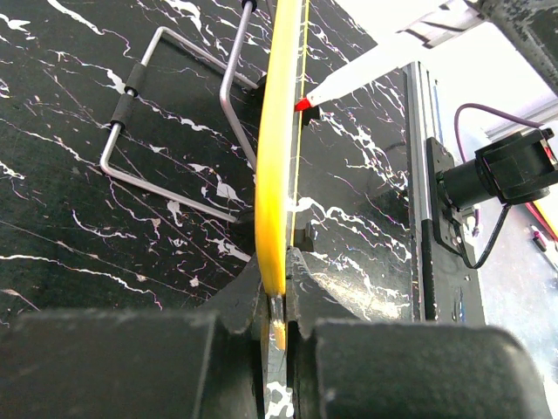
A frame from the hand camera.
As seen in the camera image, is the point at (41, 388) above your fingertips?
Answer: no
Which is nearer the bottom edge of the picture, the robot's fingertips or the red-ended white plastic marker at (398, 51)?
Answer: the robot's fingertips
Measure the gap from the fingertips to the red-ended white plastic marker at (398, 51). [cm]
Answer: 9.1 centimeters
